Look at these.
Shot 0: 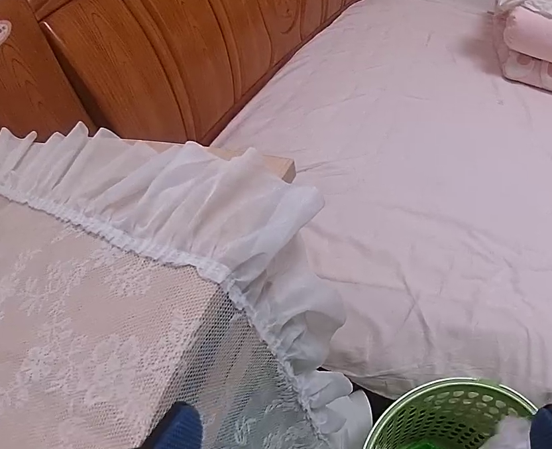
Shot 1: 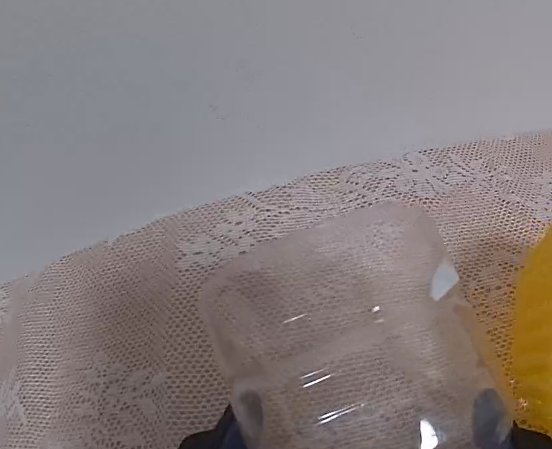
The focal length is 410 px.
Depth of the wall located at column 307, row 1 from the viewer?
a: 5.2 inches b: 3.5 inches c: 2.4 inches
a
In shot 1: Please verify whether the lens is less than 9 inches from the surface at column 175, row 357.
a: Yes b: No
a
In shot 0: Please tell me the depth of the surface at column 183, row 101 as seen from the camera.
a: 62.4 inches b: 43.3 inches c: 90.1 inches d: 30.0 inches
d
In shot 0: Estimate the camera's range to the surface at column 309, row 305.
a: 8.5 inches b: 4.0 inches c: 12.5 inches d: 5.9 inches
c
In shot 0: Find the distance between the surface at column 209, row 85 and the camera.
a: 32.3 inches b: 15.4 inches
a
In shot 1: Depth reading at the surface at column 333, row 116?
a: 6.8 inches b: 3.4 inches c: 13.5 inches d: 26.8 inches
a
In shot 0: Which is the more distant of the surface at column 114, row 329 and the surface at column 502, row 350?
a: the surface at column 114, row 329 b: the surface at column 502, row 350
b
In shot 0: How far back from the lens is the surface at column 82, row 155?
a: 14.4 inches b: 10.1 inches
a
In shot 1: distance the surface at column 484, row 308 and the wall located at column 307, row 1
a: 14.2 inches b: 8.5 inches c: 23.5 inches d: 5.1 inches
d
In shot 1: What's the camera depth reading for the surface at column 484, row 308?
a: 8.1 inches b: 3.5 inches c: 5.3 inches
c
